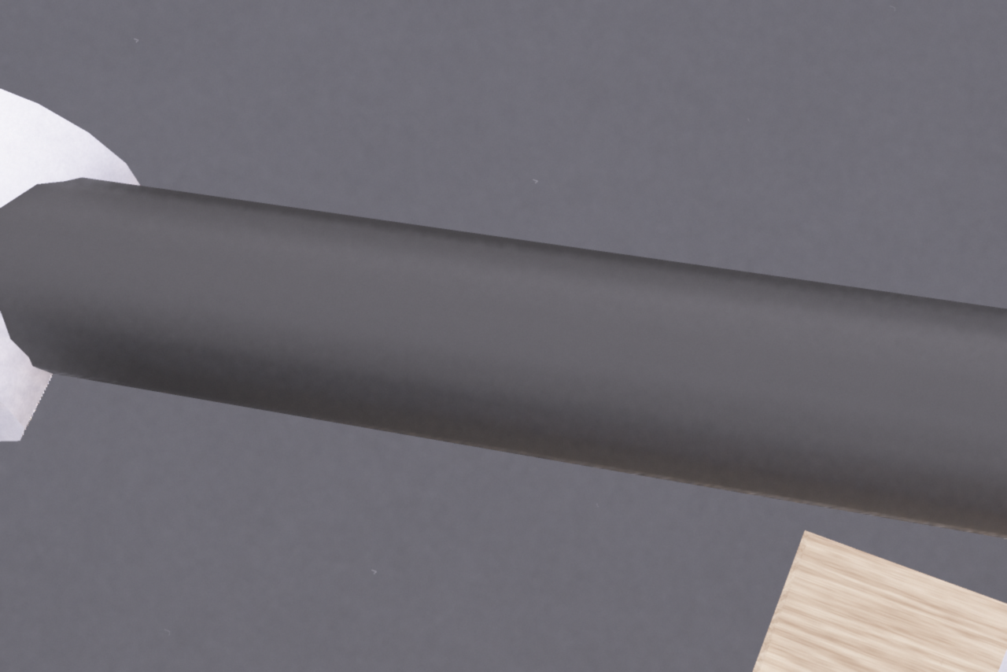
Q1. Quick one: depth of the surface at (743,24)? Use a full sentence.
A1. The distance from the camera to the surface at (743,24) comes out to 1.7 m.

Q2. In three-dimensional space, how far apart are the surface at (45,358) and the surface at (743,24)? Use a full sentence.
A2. Going straight from the surface at (45,358) to the surface at (743,24) covers 1.0 m.

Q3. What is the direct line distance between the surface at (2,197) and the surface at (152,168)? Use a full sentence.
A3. The real-world distance between the surface at (2,197) and the surface at (152,168) is approximately 1.0 m.

